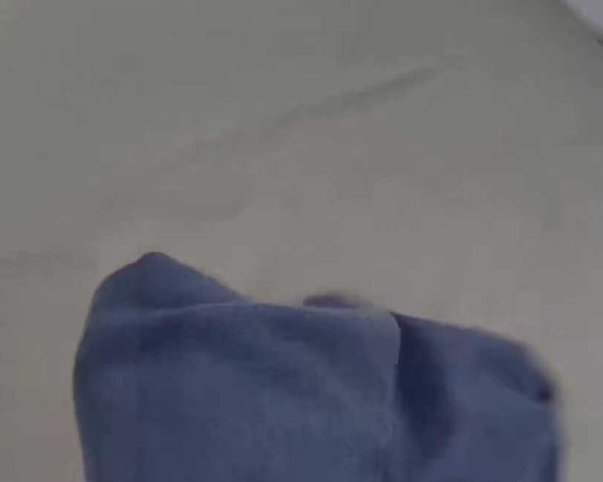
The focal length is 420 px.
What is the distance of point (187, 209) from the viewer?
19.8 cm

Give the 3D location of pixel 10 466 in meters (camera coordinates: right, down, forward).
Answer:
(-0.116, 0.084, 0.123)

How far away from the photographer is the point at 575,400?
0.769ft

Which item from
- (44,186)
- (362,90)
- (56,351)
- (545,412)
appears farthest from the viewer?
(362,90)

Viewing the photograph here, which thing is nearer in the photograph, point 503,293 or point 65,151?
point 65,151

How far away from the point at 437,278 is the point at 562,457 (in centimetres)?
13.6

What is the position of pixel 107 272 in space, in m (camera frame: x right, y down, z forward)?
(-0.084, 0.011, 0.171)

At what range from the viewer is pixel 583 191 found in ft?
1.19

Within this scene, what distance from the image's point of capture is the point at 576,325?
266 mm

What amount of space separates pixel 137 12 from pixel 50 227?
187 mm

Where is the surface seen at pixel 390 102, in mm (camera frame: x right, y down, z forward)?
(64, -101, 297)

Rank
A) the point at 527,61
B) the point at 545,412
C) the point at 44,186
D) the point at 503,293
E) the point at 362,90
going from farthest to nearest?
the point at 527,61 → the point at 362,90 → the point at 503,293 → the point at 545,412 → the point at 44,186

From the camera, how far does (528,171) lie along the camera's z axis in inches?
12.92

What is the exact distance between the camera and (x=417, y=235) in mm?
241

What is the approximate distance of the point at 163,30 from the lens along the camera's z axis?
264 millimetres

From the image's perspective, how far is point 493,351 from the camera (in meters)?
0.21

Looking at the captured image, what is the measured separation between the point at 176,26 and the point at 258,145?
12.2cm

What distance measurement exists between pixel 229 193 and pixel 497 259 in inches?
6.75

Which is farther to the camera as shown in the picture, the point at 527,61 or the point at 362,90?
the point at 527,61

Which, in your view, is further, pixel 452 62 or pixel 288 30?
pixel 452 62

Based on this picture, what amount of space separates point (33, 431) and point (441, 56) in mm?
419

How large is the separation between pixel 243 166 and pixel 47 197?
99 millimetres

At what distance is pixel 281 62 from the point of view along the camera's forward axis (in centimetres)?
28.0
